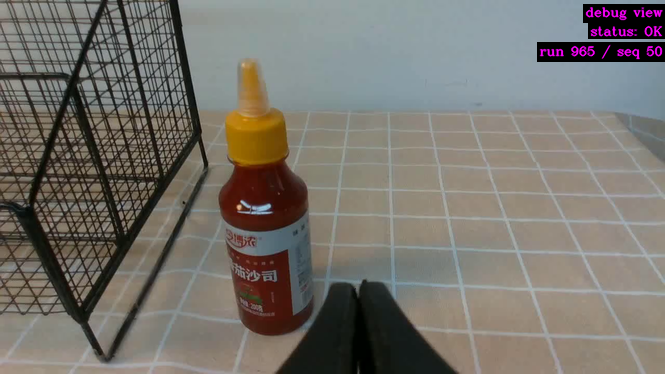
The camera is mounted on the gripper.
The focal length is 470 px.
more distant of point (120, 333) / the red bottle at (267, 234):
point (120, 333)
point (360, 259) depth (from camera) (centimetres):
39
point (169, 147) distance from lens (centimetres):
51
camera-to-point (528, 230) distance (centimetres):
42
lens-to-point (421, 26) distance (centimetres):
55
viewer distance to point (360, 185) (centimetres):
47
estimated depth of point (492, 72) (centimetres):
59
